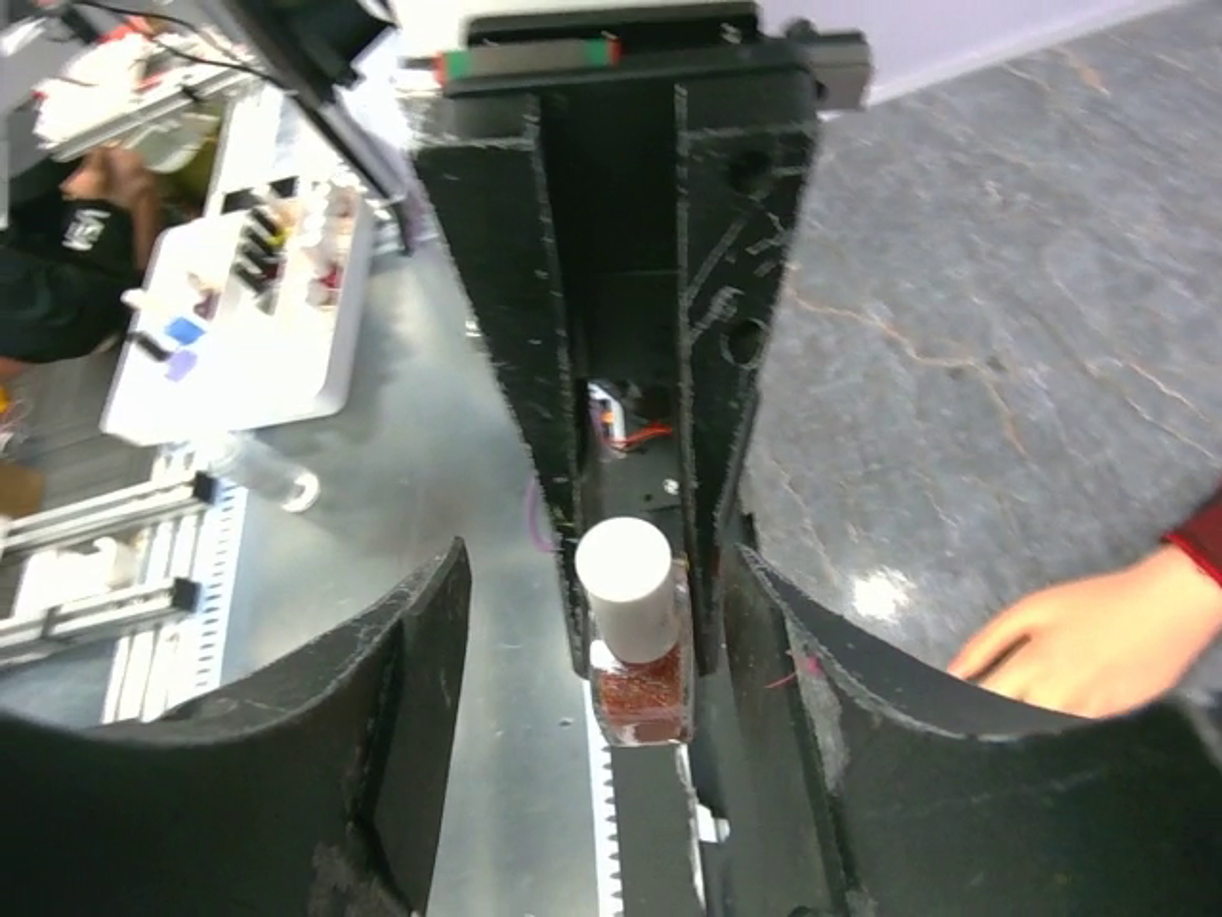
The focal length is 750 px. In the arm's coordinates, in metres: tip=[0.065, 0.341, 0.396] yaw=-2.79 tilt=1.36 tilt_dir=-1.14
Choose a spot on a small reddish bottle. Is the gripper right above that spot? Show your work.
Small reddish bottle: pixel (631, 574)
Going straight down, the gripper lands at: (802, 755)
Error right in the image ≈ 0.013 m (measured parallel to the ground, though from here the point appears left of the landing spot)
Error up in the image ≈ -0.010 m (measured parallel to the ground, though from here the point appears above the landing spot)
Image right, in the arm's axes = (cos(yaw), sin(yaw)) = (cos(-2.79), sin(-2.79)) = (-0.939, -0.344)
Image up, in the arm's axes = (-sin(yaw), cos(yaw)) = (0.344, -0.939)
Move = error right × image right + error up × image up = 0.013 × (-0.939, -0.344) + (-0.010) × (0.344, -0.939) = (-0.016, 0.005) m
Target = tip + move = (0.065, 0.341) + (-0.016, 0.005) = (0.049, 0.346) m
Distance to move = √((-0.016)² + 0.005²) = 0.017 m
Lined up (within 0.02 m)? 0.017 < 0.02, so yes
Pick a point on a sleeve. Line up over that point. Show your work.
Sleeve: pixel (1198, 535)
Going straight down, the gripper lands at: (802, 755)
Error right in the image ≈ 0.229 m
Error up in the image ≈ 0.097 m
Image right, in the arm's axes = (cos(yaw), sin(yaw)) = (cos(-2.79), sin(-2.79)) = (-0.939, -0.344)
Image up, in the arm's axes = (-sin(yaw), cos(yaw)) = (0.344, -0.939)
Move = error right × image right + error up × image up = 0.229 × (-0.939, -0.344) + 0.097 × (0.344, -0.939) = (-0.182, -0.170) m
Target = tip + move = (0.065, 0.341) + (-0.182, -0.170) = (-0.117, 0.171) m
Distance to move = √((-0.182)² + (-0.170)²) = 0.249 m
Lined up already (within 0.02 m)? 0.249 ≥ 0.02, so no
